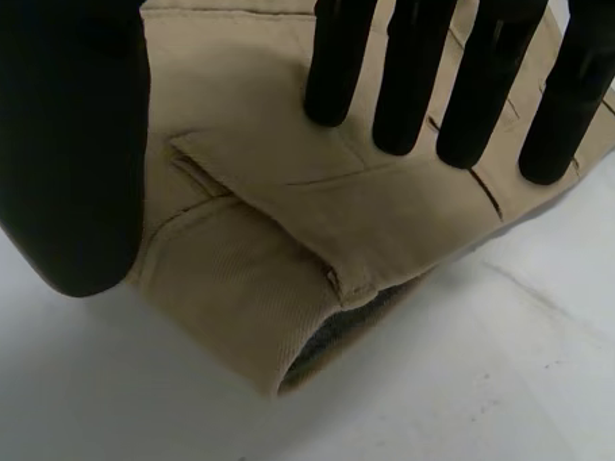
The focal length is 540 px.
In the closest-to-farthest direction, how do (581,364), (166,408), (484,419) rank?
(166,408), (484,419), (581,364)

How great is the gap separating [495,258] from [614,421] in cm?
7.2

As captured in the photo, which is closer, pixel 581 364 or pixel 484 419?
pixel 484 419

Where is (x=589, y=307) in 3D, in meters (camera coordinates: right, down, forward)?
(0.120, 0.033, 0.218)

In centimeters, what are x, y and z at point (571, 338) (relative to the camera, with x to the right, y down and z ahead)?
(10.1, 4.1, 19.7)

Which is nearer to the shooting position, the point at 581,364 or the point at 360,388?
the point at 360,388

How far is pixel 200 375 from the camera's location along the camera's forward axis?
126mm

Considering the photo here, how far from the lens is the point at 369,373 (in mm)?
144

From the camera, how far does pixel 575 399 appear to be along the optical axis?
0.176m

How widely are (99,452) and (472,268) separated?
13.9cm

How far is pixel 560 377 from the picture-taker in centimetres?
18.0

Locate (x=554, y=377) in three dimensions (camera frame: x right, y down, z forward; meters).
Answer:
(0.086, 0.051, 0.178)

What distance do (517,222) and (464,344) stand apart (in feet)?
0.284

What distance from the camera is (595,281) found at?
0.763ft

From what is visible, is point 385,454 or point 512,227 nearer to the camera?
point 385,454

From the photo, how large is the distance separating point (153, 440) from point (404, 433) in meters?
0.064

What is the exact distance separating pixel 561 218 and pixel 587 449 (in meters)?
0.124

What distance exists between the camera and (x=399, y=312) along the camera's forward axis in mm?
164

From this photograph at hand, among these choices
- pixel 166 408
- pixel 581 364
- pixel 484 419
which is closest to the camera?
pixel 166 408

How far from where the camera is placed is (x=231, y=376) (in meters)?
0.128

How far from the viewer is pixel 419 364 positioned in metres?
0.154

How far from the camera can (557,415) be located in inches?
6.57

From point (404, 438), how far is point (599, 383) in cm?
9.8
